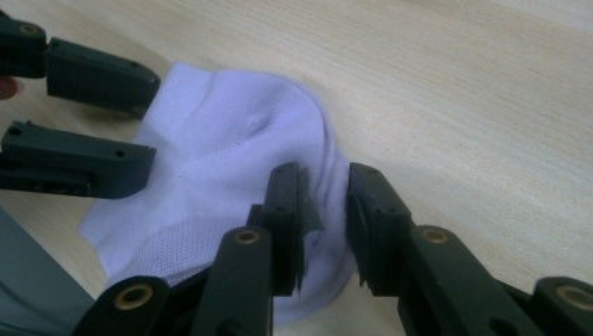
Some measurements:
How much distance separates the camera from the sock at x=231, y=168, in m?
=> 0.096 m
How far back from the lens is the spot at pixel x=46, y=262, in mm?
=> 224 mm
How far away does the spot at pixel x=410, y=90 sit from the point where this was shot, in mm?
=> 117 mm
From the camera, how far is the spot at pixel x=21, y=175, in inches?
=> 4.0 in
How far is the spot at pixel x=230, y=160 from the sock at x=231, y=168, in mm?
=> 3 mm
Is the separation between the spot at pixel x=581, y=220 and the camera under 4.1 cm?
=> No
